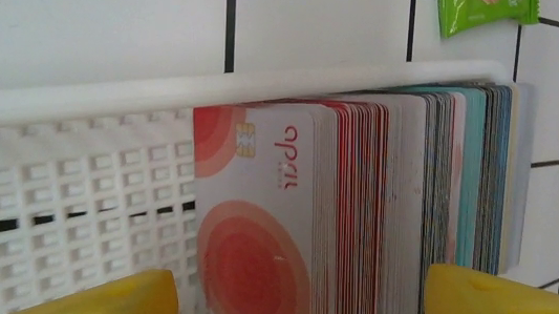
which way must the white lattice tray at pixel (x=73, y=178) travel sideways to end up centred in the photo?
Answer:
right
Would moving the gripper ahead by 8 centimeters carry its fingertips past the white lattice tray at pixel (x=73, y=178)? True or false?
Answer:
true
